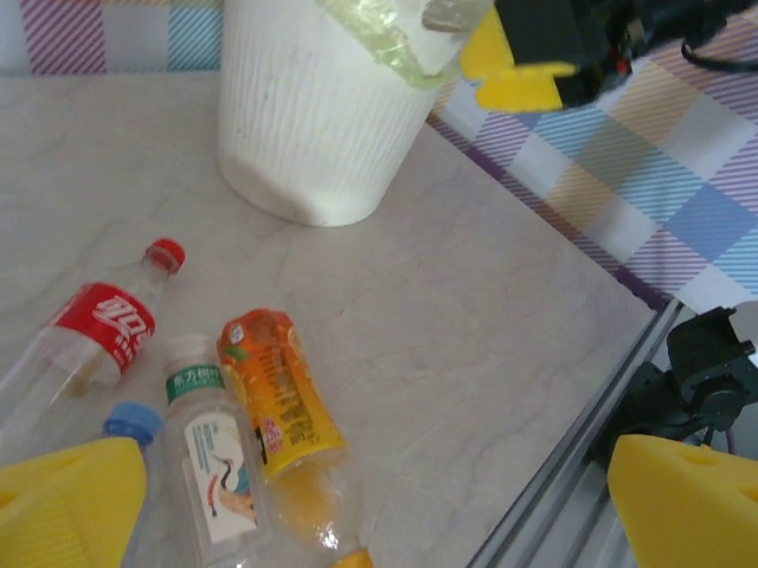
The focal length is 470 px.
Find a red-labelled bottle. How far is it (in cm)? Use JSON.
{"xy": [77, 357], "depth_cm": 30.3}
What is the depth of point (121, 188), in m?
0.48
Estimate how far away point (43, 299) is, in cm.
37.4
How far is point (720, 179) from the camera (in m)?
0.65
